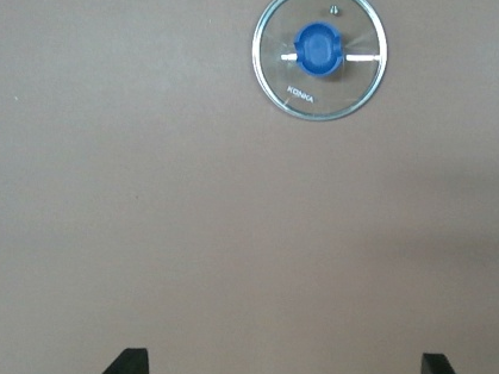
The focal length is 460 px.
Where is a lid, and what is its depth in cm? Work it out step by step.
Position in the image: (319, 45)
Edge pixels: (253, 51), (386, 51)
Size in pixels = 386 - 253 = 133 px
Actual size ≈ 17.2 cm
Distance = focal length * actual size / size in pixels = 460 * 17.2 / 133 = 59.5 cm
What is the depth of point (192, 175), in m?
0.64
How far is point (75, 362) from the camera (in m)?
0.70
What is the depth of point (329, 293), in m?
0.67
